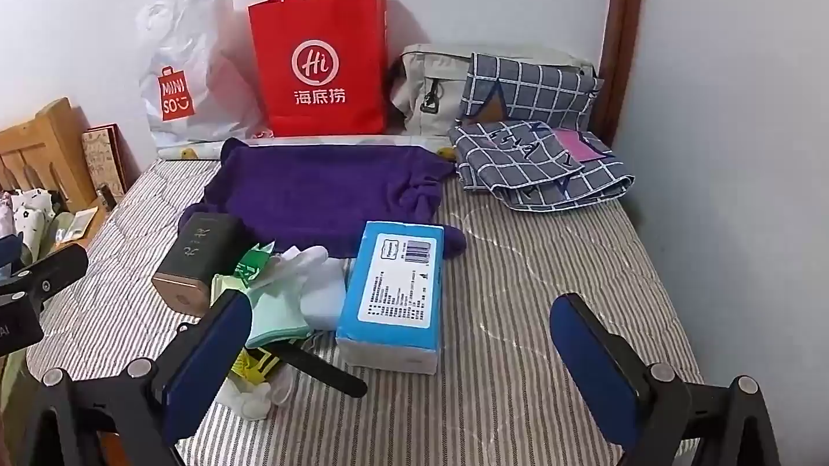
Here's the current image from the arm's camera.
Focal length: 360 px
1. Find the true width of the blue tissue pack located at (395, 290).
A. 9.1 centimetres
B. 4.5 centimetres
A.
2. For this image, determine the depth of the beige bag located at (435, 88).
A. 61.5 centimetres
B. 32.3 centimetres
A.
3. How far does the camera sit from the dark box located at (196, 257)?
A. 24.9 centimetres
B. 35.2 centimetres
B.
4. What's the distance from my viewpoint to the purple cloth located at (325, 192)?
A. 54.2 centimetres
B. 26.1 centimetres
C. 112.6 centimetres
A.
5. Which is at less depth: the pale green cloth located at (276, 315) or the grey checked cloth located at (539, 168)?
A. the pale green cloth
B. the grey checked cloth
A.
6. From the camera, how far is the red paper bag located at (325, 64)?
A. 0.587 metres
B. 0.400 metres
A.
